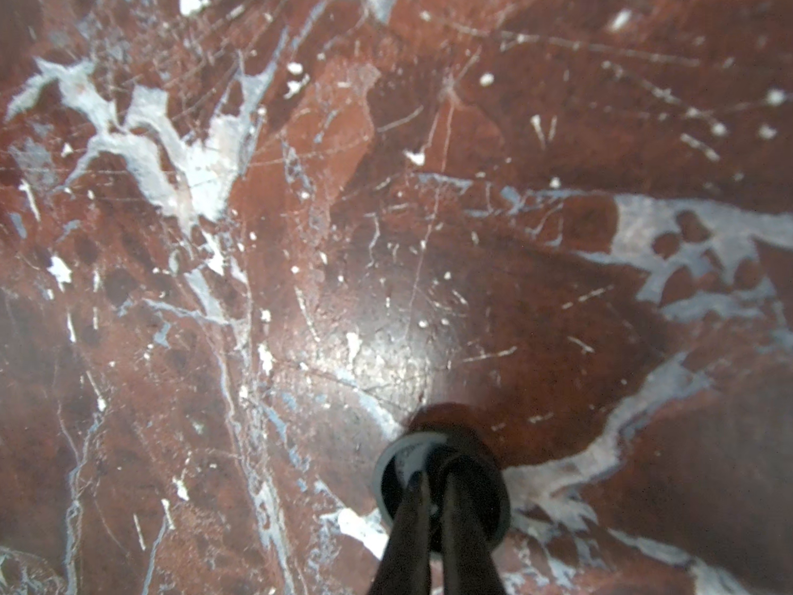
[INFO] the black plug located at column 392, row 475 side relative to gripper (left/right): left
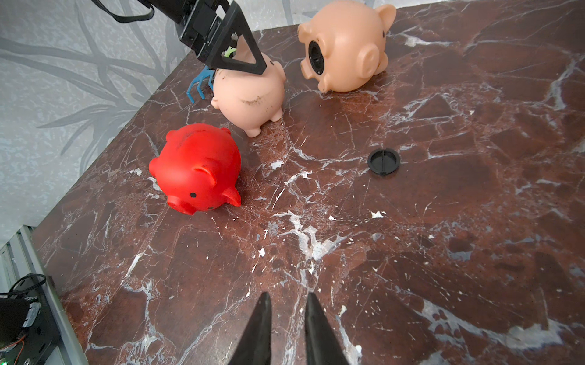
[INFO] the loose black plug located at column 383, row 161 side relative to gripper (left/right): right
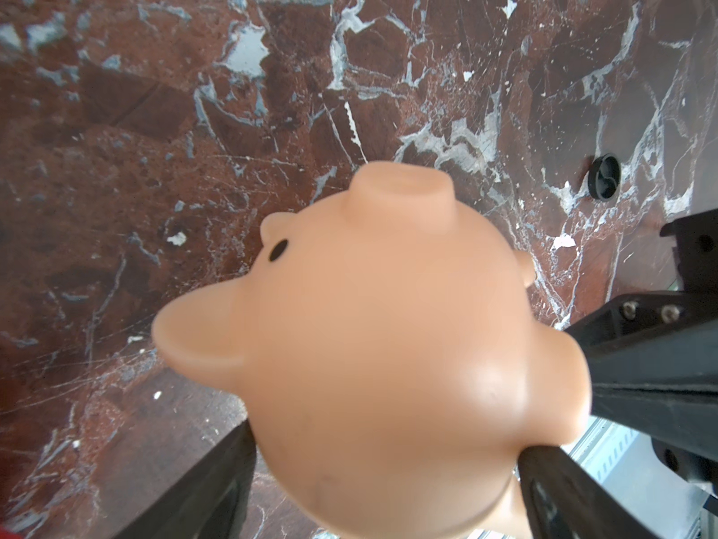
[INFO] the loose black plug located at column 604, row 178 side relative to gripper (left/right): right
